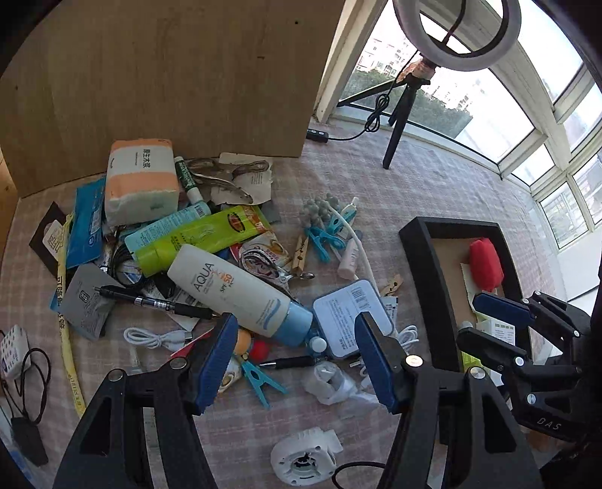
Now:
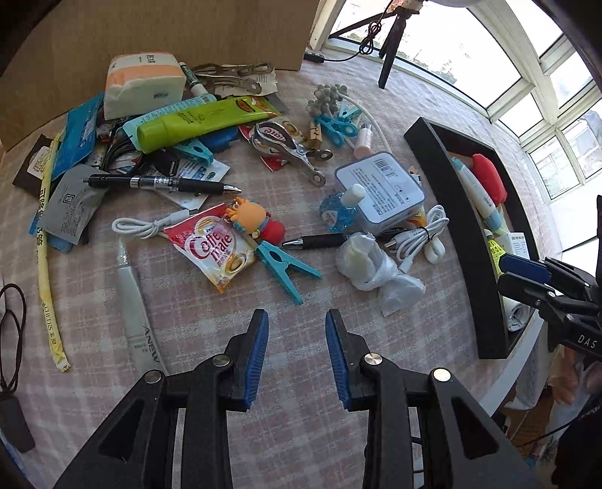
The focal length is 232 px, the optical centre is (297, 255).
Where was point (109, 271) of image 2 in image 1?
[123, 364]
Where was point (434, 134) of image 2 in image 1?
[427, 236]
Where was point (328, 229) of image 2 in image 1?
[303, 351]
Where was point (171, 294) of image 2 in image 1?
hidden
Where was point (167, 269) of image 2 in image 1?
hidden
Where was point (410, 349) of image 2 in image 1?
[364, 441]
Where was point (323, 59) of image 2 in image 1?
[326, 139]
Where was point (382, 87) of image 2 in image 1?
[386, 168]
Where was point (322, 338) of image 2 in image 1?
[286, 433]
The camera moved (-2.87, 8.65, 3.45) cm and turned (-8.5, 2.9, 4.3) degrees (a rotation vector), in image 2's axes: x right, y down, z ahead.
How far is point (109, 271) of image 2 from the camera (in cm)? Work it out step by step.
Match in image 1: (123, 364)
Lens distortion: too large to triangulate
Depth by eye: about 13.9 cm
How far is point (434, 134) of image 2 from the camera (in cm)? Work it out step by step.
Match in image 1: (427, 236)
Lens distortion: too large to triangulate
Depth by eye: about 24.1 cm
